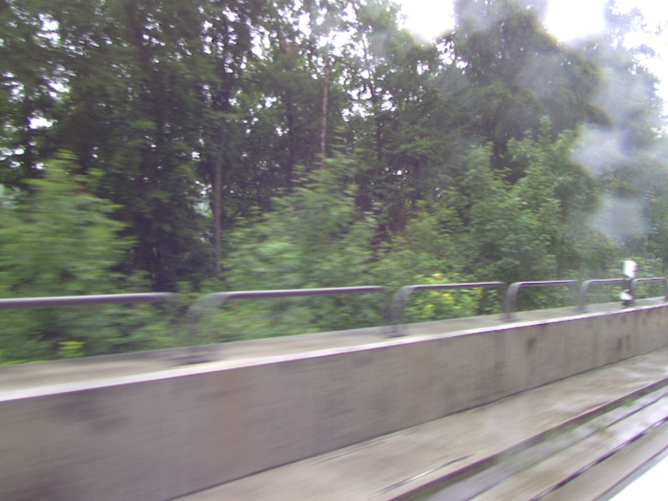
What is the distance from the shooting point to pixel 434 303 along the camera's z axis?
12.3 meters

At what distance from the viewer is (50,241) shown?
8356mm

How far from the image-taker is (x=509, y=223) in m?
15.4

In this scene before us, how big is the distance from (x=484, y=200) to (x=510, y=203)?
65 centimetres

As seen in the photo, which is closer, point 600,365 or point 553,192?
point 600,365

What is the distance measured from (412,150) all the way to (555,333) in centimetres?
2073

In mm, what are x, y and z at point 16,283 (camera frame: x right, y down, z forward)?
(-5050, 498, 8364)

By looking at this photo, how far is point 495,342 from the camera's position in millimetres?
5643

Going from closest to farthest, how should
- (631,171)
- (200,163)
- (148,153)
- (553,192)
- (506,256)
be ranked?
(506,256), (553,192), (148,153), (200,163), (631,171)

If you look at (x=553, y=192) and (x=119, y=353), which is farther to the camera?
(x=553, y=192)

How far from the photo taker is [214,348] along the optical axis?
963cm

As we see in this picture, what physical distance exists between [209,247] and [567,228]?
11250 millimetres

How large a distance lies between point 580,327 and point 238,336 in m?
4.56

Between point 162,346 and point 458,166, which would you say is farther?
point 458,166

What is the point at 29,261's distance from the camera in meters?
7.47

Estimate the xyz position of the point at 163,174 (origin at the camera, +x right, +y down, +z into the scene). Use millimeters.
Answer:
(-5565, -2382, 17742)

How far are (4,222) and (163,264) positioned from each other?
13.8 metres

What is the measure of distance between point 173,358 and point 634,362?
7.12 m

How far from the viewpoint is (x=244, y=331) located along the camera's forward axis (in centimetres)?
836

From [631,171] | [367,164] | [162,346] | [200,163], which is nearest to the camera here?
[162,346]

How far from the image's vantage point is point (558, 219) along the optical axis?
17629mm

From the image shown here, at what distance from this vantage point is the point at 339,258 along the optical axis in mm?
10885

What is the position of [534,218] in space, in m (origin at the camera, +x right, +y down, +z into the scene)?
(5.61, -0.88, 16.63)
